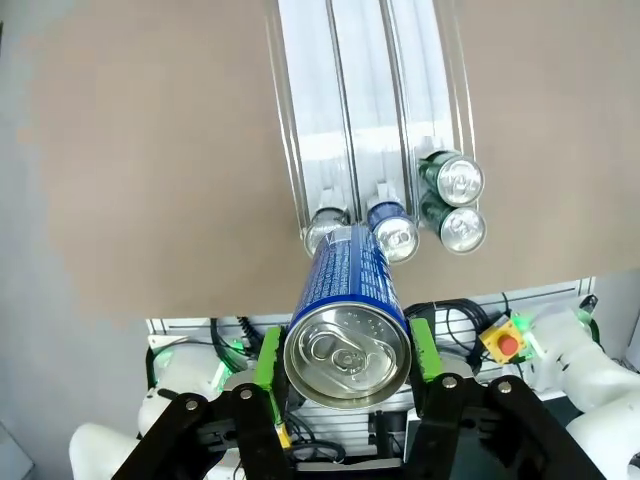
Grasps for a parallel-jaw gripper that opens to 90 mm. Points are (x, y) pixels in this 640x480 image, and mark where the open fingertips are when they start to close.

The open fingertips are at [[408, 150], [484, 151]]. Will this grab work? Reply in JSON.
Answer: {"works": false, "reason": "slips"}

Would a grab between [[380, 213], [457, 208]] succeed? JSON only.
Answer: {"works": false, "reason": "finger_hits_object"}

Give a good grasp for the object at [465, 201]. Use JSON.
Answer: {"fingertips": [[416, 194], [488, 186]]}

